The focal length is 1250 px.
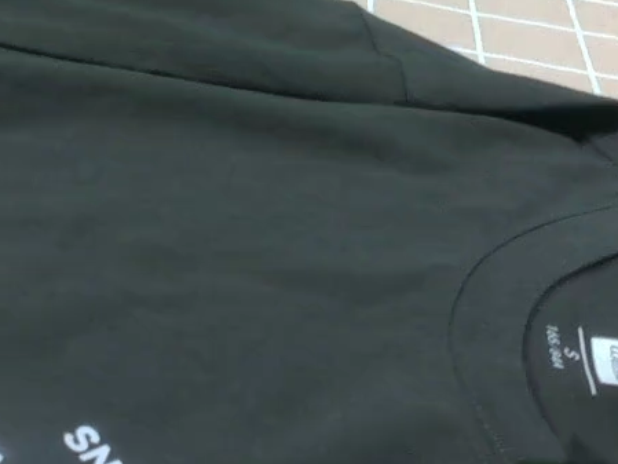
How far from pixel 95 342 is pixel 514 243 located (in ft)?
0.504

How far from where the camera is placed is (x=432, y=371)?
0.363 meters

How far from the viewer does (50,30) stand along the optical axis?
1.545ft

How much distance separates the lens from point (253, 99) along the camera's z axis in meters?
0.460

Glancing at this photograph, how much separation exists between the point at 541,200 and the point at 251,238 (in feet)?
0.376

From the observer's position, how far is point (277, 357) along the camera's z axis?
355mm

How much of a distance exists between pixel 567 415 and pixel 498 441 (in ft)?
0.089

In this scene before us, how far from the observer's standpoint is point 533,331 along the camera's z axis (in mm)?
389

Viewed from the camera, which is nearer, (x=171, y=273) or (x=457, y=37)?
(x=171, y=273)

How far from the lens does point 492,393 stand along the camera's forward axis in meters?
0.360

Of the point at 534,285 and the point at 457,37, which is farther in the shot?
the point at 457,37

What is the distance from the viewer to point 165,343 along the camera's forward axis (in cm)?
35.0

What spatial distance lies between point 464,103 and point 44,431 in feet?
0.764

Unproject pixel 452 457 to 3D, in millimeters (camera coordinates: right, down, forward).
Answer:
(38, 60, 336)

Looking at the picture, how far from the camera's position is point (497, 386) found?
36.3cm

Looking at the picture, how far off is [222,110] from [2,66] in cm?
8.0

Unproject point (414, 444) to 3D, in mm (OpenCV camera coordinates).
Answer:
(28, 57, 337)

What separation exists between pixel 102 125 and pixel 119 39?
0.058 meters

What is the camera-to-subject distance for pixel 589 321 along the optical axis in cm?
39.8

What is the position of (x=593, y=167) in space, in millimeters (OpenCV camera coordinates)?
(106, -24, 476)
